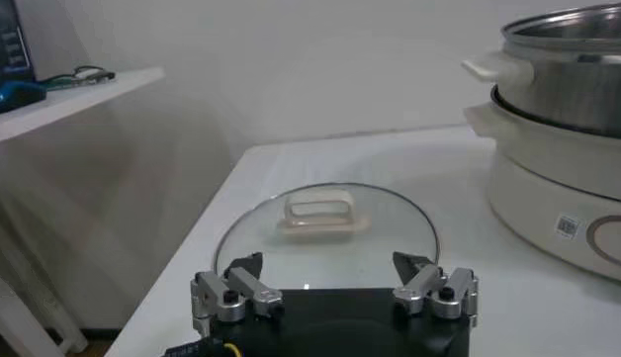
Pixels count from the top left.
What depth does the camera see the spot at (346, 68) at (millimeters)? about 669 mm
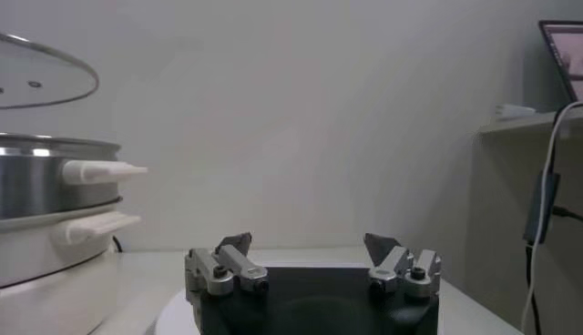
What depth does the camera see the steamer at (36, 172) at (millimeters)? about 269 mm
